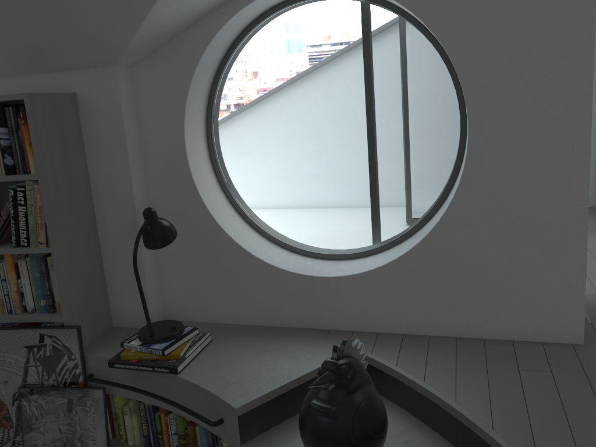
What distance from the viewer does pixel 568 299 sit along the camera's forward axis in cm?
240

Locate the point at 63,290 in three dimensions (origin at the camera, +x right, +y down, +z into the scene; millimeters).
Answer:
(-1215, 428, 2668)

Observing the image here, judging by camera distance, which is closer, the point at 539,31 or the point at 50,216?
the point at 539,31

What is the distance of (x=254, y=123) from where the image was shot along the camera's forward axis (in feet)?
75.8

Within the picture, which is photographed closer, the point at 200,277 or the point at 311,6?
the point at 200,277

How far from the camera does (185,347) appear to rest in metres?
2.58

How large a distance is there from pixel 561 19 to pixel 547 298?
1.25 meters

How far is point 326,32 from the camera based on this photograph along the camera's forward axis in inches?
1325

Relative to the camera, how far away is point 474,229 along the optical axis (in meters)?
2.46

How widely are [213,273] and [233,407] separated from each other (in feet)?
3.07

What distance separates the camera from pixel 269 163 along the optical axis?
23.3 metres

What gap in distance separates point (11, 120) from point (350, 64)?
68.6 feet

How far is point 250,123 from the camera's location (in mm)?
23097

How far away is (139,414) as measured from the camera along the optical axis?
107 inches

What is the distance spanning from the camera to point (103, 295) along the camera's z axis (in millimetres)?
2982

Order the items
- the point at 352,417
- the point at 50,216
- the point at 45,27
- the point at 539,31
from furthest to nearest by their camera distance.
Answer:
the point at 50,216
the point at 45,27
the point at 539,31
the point at 352,417

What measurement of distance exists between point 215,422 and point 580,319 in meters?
1.73

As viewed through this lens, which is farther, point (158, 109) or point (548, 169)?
point (158, 109)

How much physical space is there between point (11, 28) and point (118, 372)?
1.77m

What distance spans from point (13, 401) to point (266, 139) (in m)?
20.8

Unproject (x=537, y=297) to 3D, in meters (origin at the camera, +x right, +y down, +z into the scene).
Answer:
(1.13, 0.42, 2.44)

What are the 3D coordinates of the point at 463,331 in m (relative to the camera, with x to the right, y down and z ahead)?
(0.83, 0.62, 2.58)

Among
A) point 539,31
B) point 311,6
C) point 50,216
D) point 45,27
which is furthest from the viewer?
point 311,6
